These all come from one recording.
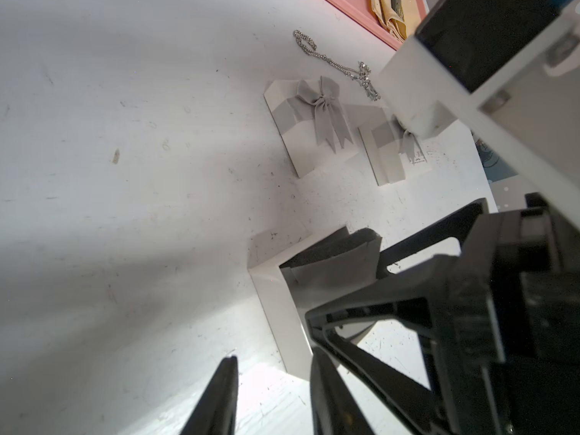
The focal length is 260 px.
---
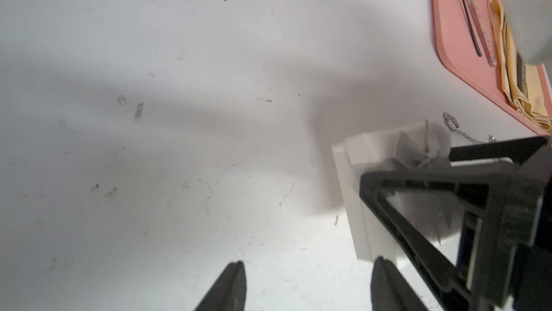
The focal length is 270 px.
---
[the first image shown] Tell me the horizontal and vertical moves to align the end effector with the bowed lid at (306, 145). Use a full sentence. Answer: The end effector points straight at the bowed lid at (306, 145) after shifting 0.026 meters right and 0.044 meters up.
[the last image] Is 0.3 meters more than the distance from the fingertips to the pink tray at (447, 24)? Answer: no
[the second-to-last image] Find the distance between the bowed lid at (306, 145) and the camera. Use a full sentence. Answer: From the lens, the bowed lid at (306, 145) is about 0.208 meters away.
